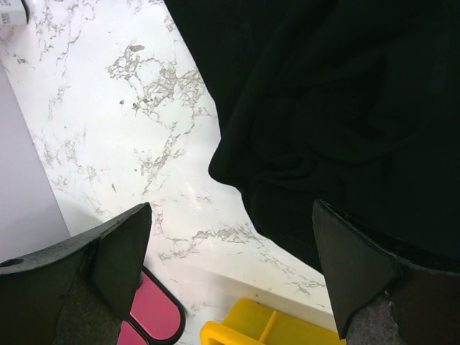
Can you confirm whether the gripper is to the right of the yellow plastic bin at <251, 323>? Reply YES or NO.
NO
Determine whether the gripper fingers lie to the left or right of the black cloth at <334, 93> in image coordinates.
left
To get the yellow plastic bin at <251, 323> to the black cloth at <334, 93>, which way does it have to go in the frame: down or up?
up
